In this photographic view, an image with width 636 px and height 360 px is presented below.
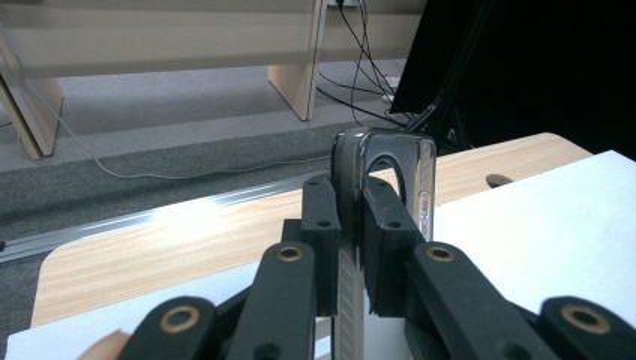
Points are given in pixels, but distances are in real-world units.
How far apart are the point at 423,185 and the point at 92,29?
145.3 cm

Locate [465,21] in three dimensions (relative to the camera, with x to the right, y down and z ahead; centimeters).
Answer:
(57.5, -61.6, 125.6)

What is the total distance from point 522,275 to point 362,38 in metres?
1.475

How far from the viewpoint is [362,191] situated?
0.343ft

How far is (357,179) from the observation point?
4.22 inches

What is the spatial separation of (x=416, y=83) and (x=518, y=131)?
47.4cm

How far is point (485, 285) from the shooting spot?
61 mm

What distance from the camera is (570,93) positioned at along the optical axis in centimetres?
106.0

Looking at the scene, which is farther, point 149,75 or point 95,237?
point 149,75

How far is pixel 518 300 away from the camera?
11.74 inches

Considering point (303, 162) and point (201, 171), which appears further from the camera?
point (303, 162)

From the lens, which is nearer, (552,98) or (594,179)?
(594,179)

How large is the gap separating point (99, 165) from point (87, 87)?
2.526 ft

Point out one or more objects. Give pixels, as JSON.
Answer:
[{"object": "dark glossy phone case", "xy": [384, 170]}]

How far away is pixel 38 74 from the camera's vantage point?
119.7 centimetres

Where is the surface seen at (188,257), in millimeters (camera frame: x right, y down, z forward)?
(-127, 75, 318)

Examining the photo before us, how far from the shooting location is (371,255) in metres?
0.087

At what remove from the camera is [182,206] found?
48.55 inches
